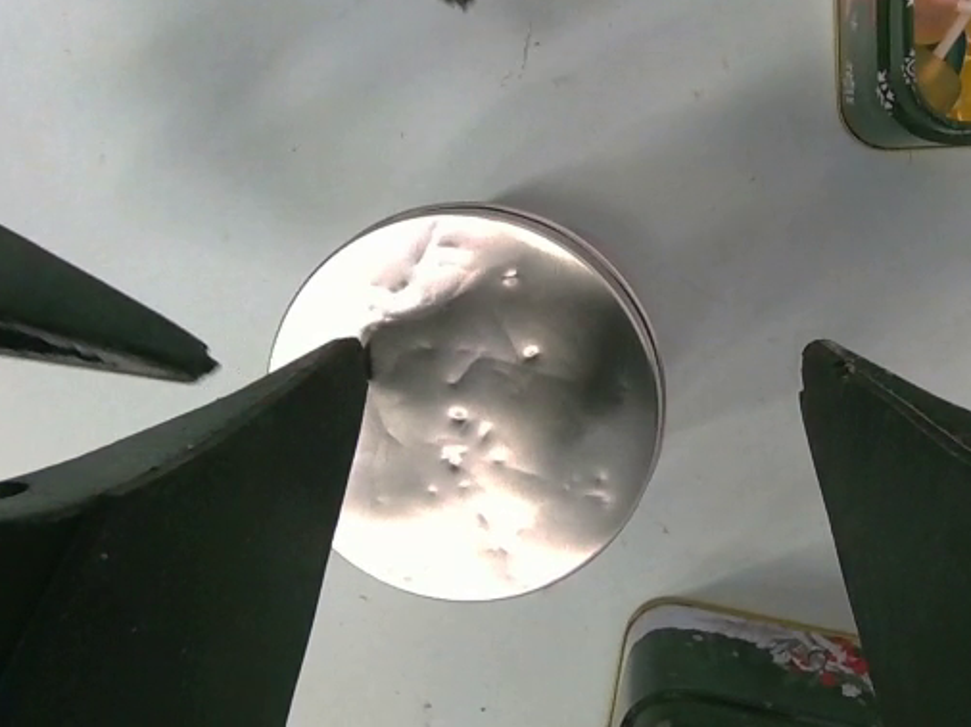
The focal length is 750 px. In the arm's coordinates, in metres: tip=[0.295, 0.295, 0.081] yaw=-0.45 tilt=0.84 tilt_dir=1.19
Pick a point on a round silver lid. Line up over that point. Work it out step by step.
Round silver lid: at (507, 449)
Going straight down, the gripper lands at: (580, 355)
Error right in the image ≈ -0.015 m
Error up in the image ≈ -0.019 m
Image right, in the arm's axes = (cos(yaw), sin(yaw)) = (cos(-0.45), sin(-0.45)) = (0.900, -0.435)
Image up, in the arm's axes = (-sin(yaw), cos(yaw)) = (0.435, 0.900)
Move = error right · image right + error up · image up = -0.015 · (0.900, -0.435) + (-0.019) · (0.435, 0.900) = (-0.022, -0.011) m
Goal = tip + move = (0.295, 0.295) + (-0.022, -0.011) = (0.273, 0.284) m
Length of the move = √((-0.022)² + (-0.011)²) = 0.025 m
Already lined up (within 0.02 m)? 0.025 ≥ 0.02, so no
